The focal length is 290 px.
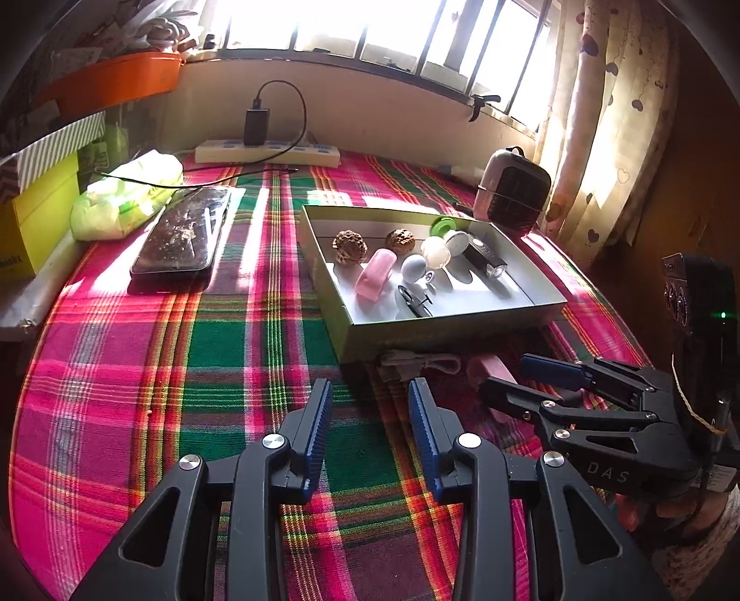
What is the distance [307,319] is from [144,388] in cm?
11.9

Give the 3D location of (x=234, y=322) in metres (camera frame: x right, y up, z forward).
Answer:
(-0.090, -0.006, 0.176)

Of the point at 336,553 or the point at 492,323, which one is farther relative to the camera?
the point at 492,323

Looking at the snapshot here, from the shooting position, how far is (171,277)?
7.05 inches

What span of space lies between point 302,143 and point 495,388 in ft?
1.61

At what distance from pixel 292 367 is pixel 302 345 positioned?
18 millimetres

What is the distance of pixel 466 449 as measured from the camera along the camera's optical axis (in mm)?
72

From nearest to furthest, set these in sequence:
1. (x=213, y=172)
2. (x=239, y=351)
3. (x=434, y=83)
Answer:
(x=239, y=351)
(x=213, y=172)
(x=434, y=83)

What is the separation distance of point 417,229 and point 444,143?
0.45 metres

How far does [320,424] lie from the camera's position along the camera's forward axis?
9.1 centimetres

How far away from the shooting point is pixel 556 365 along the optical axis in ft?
0.55

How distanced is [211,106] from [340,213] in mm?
453

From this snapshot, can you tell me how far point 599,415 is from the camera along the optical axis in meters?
0.10

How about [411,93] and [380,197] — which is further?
[411,93]

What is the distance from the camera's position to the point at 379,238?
28.9 centimetres

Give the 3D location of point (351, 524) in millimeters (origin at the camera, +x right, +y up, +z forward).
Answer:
(-9, -100, 108)

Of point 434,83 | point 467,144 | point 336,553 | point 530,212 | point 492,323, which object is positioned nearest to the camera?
point 336,553

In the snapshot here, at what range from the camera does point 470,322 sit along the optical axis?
190mm

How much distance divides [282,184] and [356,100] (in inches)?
12.36

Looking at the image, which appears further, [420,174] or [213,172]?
[420,174]

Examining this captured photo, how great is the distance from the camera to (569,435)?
0.295 feet

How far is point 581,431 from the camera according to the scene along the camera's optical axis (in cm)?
9.0

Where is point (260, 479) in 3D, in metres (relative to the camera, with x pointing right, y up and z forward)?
(-0.028, -0.043, 0.060)
